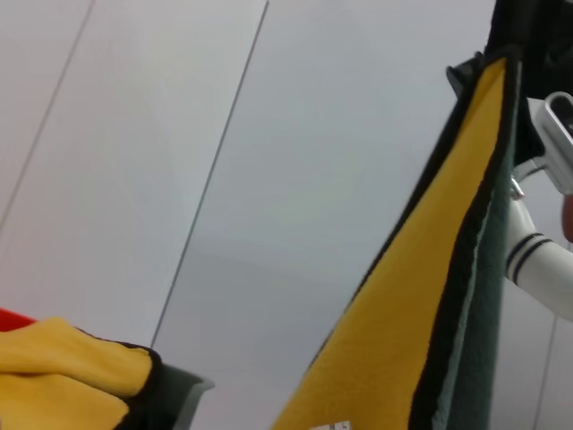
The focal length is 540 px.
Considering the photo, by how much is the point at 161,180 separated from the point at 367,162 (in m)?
0.35

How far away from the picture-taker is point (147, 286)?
82.3cm

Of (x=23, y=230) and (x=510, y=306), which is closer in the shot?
(x=23, y=230)

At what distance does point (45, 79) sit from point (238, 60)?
45.1 cm

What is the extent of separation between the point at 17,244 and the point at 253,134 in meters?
0.48

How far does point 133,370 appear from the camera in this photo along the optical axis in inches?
16.89

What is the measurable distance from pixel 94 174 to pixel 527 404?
122.4 cm

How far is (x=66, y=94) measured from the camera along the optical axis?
0.59m

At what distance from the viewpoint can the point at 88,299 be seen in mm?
689

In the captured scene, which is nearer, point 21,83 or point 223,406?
point 21,83

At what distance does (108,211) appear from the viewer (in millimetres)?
696

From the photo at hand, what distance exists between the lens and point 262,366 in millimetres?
860

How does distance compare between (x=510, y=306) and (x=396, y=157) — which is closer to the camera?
(x=396, y=157)

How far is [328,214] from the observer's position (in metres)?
0.91

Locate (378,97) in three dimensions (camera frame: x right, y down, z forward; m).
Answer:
(0.171, -0.211, 0.956)

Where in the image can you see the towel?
(479,331)

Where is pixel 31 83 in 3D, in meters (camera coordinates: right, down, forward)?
(-0.244, -0.131, 0.541)

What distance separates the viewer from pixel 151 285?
0.83 metres
